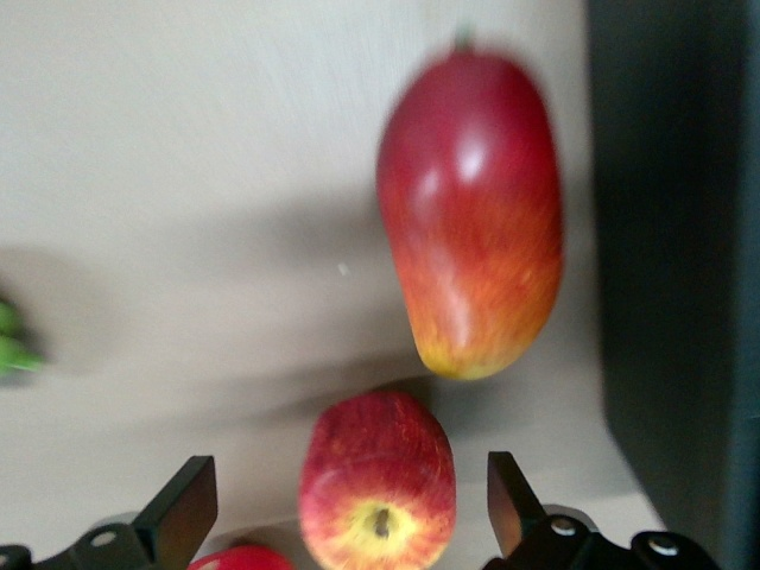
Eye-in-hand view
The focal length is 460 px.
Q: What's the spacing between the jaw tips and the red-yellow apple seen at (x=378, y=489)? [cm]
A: 1.5cm
